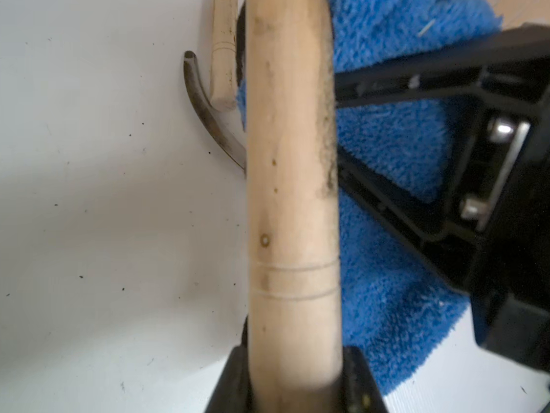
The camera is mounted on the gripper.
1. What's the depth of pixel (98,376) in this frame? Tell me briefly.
Estimated at 8.1 inches.
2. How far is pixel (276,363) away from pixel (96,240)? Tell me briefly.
Looks like 7.4 inches.
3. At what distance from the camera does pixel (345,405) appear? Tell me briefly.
Maybe 2.7 inches.
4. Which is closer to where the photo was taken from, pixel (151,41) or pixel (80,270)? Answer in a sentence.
Pixel (80,270) is nearer the lens.
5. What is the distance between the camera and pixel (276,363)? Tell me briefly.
About 2.7 inches from the camera.
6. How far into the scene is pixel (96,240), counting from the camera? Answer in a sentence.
It's roughly 8.6 inches from the lens.
